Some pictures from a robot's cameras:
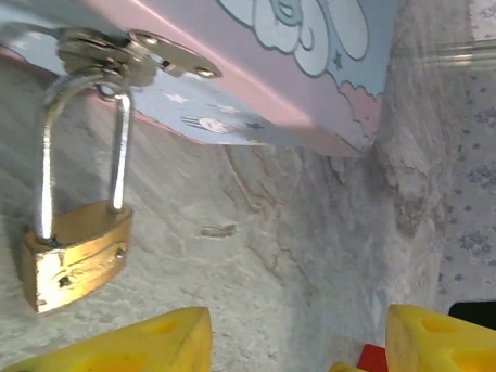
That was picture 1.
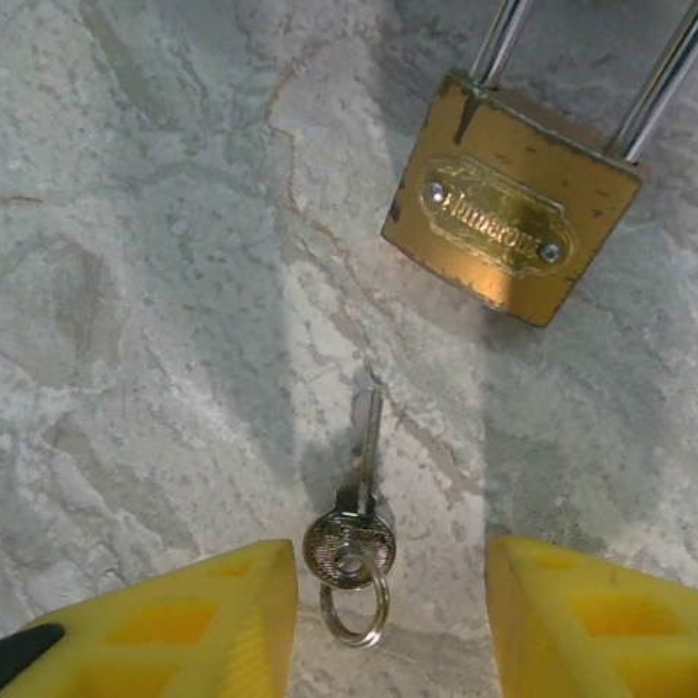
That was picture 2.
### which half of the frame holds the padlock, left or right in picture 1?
Left

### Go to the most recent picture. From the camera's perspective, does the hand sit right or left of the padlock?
Left

